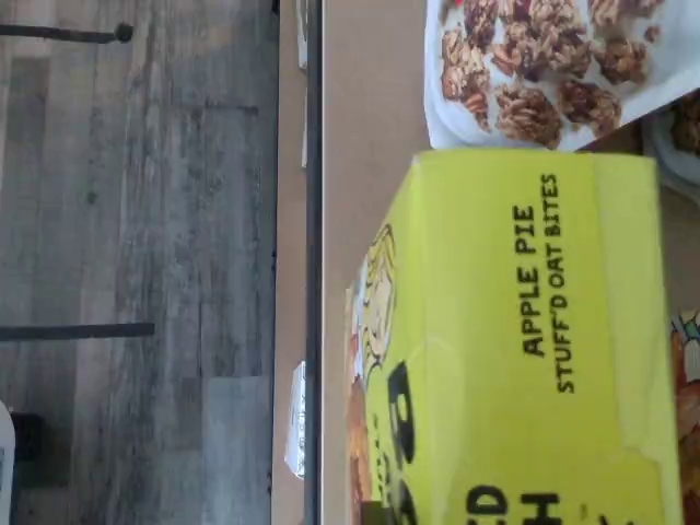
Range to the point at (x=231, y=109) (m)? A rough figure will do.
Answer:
1.06 m
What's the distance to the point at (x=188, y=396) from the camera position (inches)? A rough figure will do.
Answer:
38 in
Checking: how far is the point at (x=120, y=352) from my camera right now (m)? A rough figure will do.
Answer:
0.95 m
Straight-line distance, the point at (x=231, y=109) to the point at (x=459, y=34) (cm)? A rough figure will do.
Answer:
86 cm
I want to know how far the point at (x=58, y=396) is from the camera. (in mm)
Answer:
927 mm
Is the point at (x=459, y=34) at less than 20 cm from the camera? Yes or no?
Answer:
No
